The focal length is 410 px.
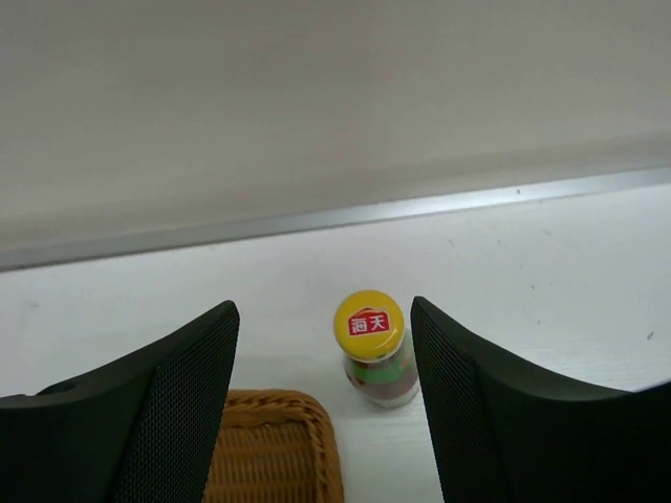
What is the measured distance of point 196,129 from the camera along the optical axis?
1.087 ft

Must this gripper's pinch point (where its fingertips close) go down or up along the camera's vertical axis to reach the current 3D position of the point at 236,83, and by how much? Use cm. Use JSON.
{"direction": "up", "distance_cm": 14.1}

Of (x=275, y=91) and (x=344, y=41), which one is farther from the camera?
(x=275, y=91)

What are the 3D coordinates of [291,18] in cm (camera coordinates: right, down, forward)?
(-2.7, -14.4, 24.8)

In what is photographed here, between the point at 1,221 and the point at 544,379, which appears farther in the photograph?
the point at 1,221

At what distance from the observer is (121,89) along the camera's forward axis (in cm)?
28.9

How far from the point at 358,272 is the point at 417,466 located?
17.8cm

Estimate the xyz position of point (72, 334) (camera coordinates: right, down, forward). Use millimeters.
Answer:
(-282, 85, 435)

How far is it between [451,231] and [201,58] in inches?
10.55

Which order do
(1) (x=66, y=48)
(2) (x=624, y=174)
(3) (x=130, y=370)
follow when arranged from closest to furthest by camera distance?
(3) (x=130, y=370), (1) (x=66, y=48), (2) (x=624, y=174)

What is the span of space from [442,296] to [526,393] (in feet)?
1.078

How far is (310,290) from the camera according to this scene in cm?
40.9

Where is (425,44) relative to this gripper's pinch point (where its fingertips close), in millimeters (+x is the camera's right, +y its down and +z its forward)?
(63, -157, 119)

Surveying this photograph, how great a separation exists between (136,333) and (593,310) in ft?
1.434

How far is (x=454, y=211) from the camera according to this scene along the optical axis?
1.380 feet

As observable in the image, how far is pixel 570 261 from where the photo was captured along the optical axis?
377mm

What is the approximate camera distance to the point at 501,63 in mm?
285

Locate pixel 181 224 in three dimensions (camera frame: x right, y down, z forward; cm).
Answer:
(-17.9, -3.5, 47.5)

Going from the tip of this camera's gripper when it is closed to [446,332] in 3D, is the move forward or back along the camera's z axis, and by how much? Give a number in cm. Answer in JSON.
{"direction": "back", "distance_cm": 4.3}

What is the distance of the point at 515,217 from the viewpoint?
405 millimetres

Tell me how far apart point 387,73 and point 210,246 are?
0.871 feet

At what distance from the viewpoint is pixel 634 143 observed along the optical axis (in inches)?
14.80

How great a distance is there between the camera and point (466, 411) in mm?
84

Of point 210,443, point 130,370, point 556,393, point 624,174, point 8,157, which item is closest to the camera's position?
point 556,393

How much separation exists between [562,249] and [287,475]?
315 mm

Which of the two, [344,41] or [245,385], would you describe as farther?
[245,385]

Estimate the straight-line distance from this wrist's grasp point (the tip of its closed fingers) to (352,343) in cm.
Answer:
4.6
